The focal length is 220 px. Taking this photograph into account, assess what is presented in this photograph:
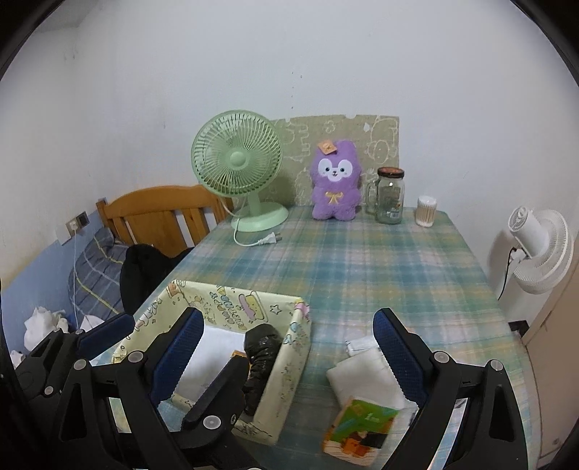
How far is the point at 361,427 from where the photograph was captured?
0.520 ft

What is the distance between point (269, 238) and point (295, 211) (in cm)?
18.7

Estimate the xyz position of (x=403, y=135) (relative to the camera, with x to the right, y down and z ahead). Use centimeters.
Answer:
(32.8, -32.3, 51.0)

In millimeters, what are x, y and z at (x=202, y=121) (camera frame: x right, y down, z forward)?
(-286, -430, 625)

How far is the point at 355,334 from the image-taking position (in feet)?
0.980

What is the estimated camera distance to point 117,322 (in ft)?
0.405

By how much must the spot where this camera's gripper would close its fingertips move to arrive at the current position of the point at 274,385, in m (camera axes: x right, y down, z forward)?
(-0.012, 0.078, 0.033)

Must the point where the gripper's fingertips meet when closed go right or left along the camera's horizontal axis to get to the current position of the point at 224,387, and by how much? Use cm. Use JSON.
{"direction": "left", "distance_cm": 3.1}

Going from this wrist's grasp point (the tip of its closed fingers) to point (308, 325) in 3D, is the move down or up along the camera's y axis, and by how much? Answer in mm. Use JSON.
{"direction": "down", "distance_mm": 56}

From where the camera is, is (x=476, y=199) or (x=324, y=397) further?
(x=476, y=199)

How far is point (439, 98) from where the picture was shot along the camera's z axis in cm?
40.9

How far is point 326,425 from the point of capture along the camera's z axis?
0.193 m

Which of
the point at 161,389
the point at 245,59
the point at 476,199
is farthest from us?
the point at 476,199

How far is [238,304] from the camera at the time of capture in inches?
10.76

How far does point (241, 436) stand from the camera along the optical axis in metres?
0.136

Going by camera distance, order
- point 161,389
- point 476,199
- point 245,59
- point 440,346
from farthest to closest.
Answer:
point 476,199 → point 245,59 → point 440,346 → point 161,389

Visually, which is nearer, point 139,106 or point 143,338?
point 143,338

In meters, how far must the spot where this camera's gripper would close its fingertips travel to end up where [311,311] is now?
0.233

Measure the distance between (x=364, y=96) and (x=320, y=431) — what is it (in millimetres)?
713

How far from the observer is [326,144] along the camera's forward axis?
0.564m

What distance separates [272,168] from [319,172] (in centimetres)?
13.5

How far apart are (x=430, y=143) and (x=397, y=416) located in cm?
65.6

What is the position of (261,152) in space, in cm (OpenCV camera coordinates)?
(-6.0, -22.0, 47.5)

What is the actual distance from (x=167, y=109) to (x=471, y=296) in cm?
103.5

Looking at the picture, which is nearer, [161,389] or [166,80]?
[161,389]

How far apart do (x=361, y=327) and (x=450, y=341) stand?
5.76 inches

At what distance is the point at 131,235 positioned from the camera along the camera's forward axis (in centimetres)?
104.7
